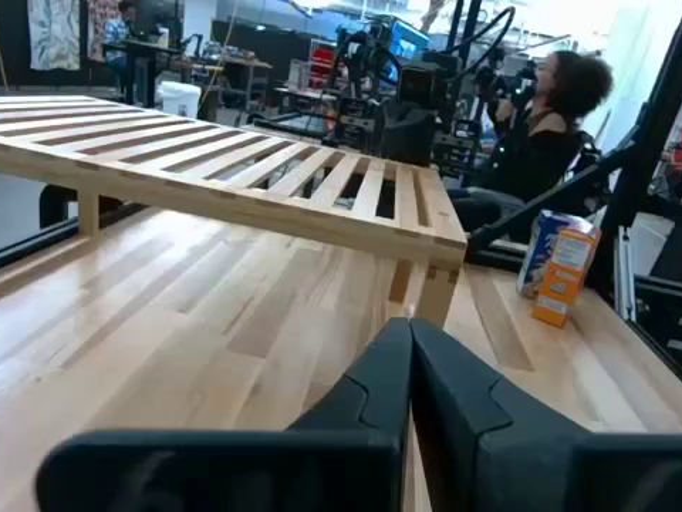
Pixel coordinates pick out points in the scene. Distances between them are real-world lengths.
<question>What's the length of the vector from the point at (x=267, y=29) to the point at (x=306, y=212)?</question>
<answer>178.5 inches</answer>
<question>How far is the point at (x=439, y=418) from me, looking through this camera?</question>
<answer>2.9 inches</answer>
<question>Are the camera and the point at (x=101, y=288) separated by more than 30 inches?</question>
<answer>no</answer>
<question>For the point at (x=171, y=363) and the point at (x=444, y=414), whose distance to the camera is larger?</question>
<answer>the point at (x=171, y=363)</answer>
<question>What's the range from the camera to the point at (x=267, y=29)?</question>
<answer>167.7 inches</answer>
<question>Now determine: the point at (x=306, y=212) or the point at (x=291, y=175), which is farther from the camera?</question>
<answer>the point at (x=291, y=175)</answer>
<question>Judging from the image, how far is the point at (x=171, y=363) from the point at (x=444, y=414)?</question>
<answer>14.1 inches</answer>
